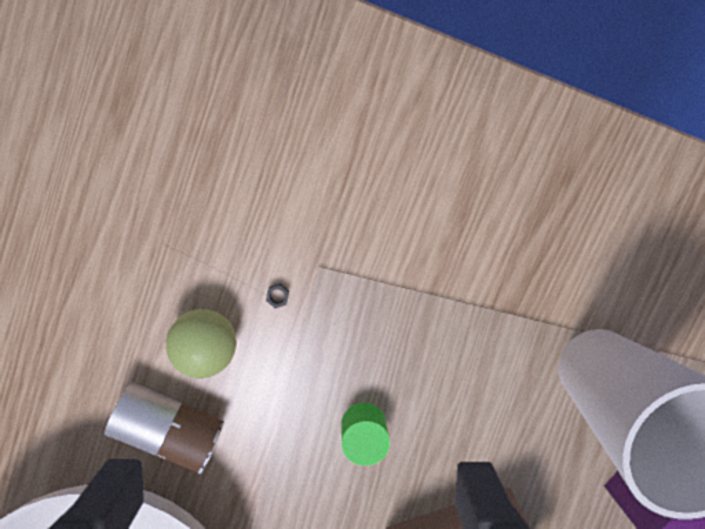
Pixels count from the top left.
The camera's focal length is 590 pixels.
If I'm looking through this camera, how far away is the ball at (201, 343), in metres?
0.322
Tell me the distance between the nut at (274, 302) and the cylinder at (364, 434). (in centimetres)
9.5
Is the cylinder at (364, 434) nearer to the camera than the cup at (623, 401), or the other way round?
cup
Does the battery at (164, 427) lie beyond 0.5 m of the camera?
No.
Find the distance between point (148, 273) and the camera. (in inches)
13.8
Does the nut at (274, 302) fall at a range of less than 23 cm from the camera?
No.
